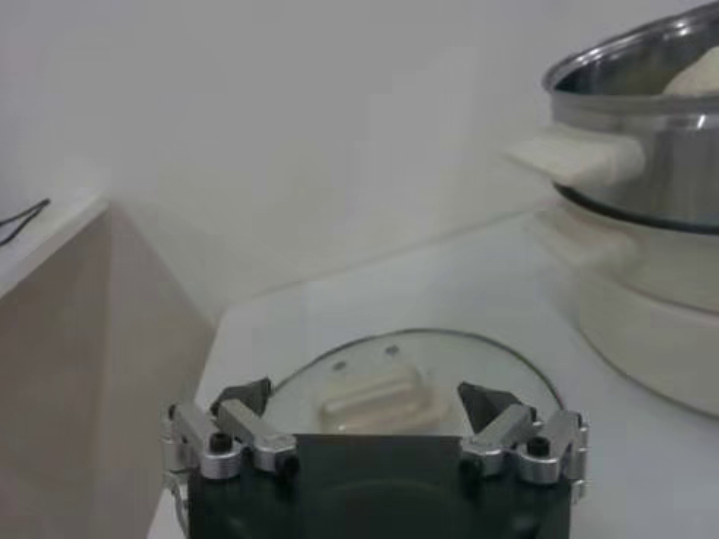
<question>Please identify which of the spot at (18, 267) and the spot at (85, 365) is nearest the camera.
A) the spot at (18, 267)
B) the spot at (85, 365)</question>
<answer>A</answer>
<question>Depth of the spot at (396, 65) from the viewer?
A) 3.6 inches
B) 22.5 inches
C) 6.6 inches
D) 12.2 inches</question>
<answer>B</answer>
<question>Roughly how far is the spot at (18, 267) from the spot at (696, 160) in the actual scene?
A) 20.9 inches
B) 9.2 inches
C) 13.8 inches
D) 6.1 inches</question>
<answer>A</answer>
<question>What is the depth value of the spot at (628, 498)?
A) 12.0 inches
B) 5.7 inches</question>
<answer>A</answer>
<question>distance from camera to the spot at (160, 148)?
A) 23.4 inches
B) 40.4 inches</question>
<answer>A</answer>
<question>Report the depth value at the spot at (69, 226).
A) 35.9 inches
B) 20.5 inches
C) 11.7 inches</question>
<answer>B</answer>
<question>Estimate depth: the spot at (696, 160).
A) 9.8 inches
B) 6.5 inches</question>
<answer>A</answer>
